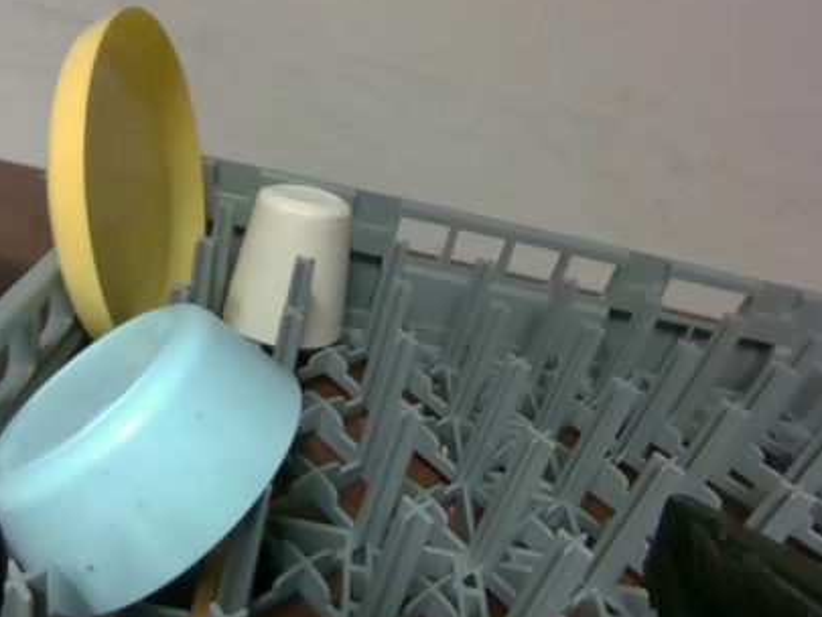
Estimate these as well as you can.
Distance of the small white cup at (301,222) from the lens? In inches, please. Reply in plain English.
I'd estimate 14.8 inches.

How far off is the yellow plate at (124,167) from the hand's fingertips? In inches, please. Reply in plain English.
Distance is 12.0 inches.

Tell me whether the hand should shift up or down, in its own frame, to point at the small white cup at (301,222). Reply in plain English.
It's down in the gripper's frame.

